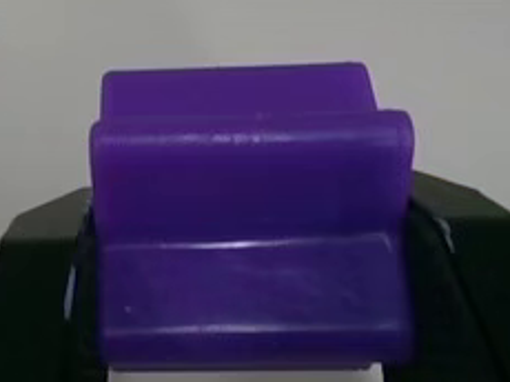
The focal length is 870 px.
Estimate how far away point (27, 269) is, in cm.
7.2
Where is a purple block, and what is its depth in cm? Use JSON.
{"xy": [249, 185], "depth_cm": 8.0}
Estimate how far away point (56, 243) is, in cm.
7.6
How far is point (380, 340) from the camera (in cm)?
7.7
